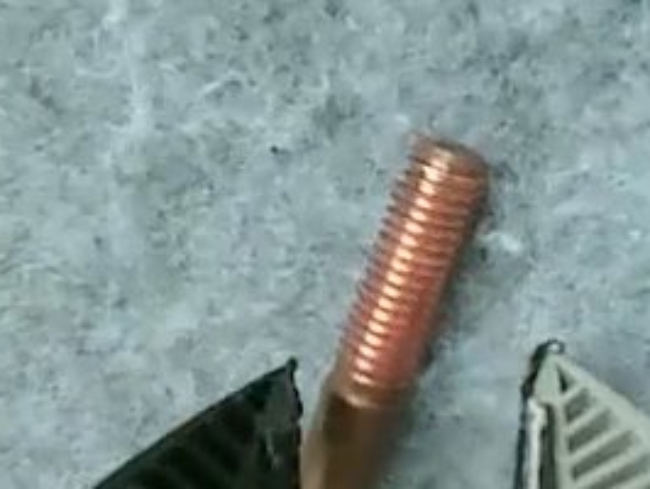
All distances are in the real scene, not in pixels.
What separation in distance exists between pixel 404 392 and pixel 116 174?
0.138 ft

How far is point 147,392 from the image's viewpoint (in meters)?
0.137

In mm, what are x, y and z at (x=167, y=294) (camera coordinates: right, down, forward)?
(-19, 6, 133)

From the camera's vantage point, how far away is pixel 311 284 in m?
0.130

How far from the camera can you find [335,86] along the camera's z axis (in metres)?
0.123

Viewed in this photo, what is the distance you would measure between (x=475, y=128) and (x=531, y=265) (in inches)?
0.69

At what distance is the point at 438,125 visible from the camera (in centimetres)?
12.3

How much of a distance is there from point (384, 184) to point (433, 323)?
0.056 ft

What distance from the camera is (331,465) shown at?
12.9 centimetres

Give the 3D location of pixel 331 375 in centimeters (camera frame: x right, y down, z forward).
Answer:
(0.1, 1.5, 12.8)

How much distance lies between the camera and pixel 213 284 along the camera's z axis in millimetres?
132

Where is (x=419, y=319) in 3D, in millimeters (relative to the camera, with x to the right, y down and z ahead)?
(11, 8, 124)

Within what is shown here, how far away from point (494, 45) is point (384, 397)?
0.041m

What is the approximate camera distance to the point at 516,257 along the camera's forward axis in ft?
0.415

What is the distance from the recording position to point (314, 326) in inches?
5.20

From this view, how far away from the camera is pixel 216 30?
0.400 ft
